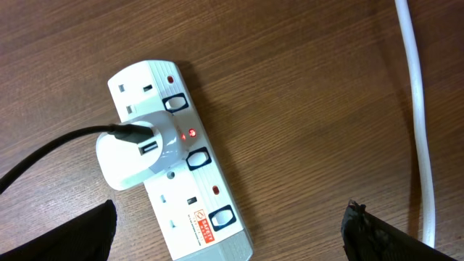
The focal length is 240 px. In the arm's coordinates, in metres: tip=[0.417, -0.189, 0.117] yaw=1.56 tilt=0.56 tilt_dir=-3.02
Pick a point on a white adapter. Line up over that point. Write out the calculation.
White adapter: pixel (171, 162)
Going straight down, the gripper lands at: (241, 184)
Error right in the picture: about -0.051 m
Error up in the picture: about 0.020 m
Picture right, in the arm's axes = (cos(yaw), sin(yaw)) = (cos(1.56), sin(1.56)) = (0.011, 1.000)
Picture up, in the arm's axes = (-sin(yaw), cos(yaw)) = (-1.000, 0.011)
Move = error right * picture right + error up * picture up = -0.051 * (0.011, 1.000) + 0.020 * (-1.000, 0.011) = (-0.021, -0.051) m
New position = tip + move = (0.417, -0.189) + (-0.021, -0.051) = (0.396, -0.240) m
Distance to move = sqrt((-0.021)^2 + (-0.051)^2) = 0.055 m
Lined up already (within 0.02 m)? 0.055 >= 0.02, so no
